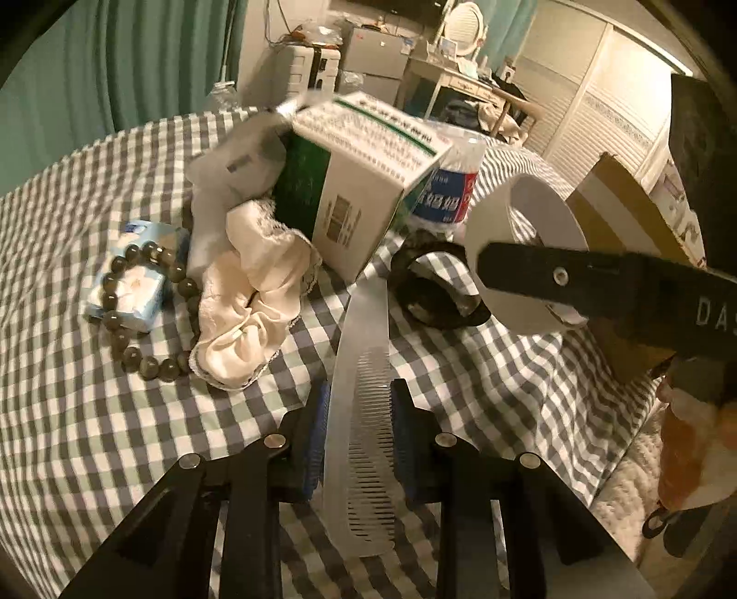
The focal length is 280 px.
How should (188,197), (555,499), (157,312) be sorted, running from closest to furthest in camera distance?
1. (555,499)
2. (157,312)
3. (188,197)

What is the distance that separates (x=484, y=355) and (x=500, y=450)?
0.065 m

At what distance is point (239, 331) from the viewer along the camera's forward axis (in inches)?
5.00

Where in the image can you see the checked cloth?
(92,414)

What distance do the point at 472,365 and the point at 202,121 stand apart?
1.211 ft

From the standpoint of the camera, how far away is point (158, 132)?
0.213m

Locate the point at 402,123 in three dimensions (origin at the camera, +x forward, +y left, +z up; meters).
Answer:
(0.146, -0.028, 0.120)

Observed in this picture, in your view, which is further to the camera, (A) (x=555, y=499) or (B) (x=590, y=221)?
(B) (x=590, y=221)

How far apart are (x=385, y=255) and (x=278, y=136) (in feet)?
0.362

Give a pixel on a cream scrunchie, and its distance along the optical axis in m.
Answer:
(258, 304), 0.137 m

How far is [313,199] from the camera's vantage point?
158 mm

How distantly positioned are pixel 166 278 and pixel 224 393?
8.0cm

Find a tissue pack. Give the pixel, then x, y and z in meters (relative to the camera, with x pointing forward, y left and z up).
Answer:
[133,286], at (0.129, 0.132, 0.017)

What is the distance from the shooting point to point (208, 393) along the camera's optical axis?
0.125 metres

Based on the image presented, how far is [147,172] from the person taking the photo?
0.186m

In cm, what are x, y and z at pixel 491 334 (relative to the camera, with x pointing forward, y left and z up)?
(18.7, -9.6, -1.4)

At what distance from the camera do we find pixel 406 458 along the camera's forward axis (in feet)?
0.252

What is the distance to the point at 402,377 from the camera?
0.155 m

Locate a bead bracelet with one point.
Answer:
(138, 364)

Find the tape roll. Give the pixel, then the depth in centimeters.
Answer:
(492, 223), 11.0 centimeters

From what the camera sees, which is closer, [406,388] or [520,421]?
[406,388]

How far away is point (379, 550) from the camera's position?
7.7 centimetres
